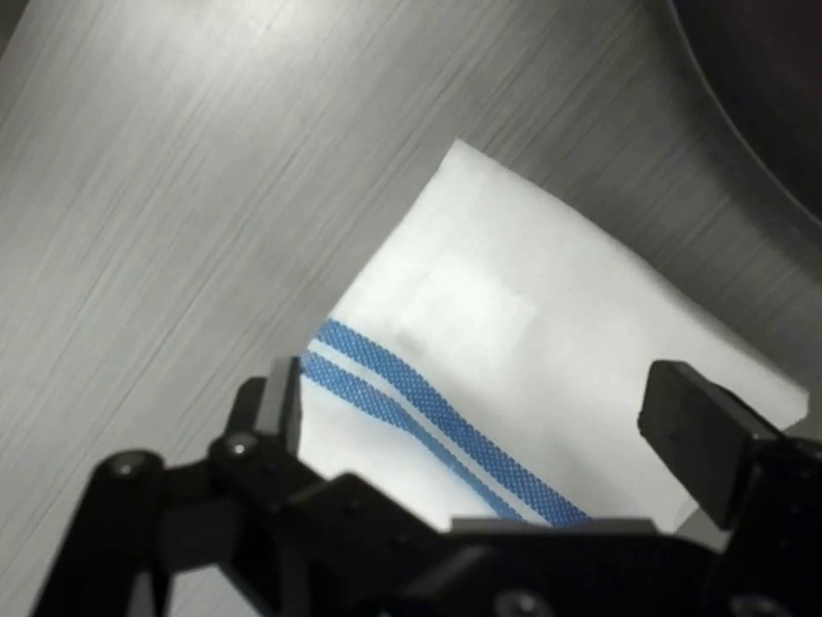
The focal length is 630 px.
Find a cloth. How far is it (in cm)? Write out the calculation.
Pixel: (532, 282)
Opposite edges: (358, 275), (688, 518)
Apparent size = √((688 − 358)² + (518 − 275)²) = 410 px
Real size ≈ 14.5 cm
Distance from the camera = focal length × real size ÷ apparent size = 630 × 14.5 ÷ 410 = 22.3 cm
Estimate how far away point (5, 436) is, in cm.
28.2
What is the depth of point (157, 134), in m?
0.23
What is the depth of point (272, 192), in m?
0.23
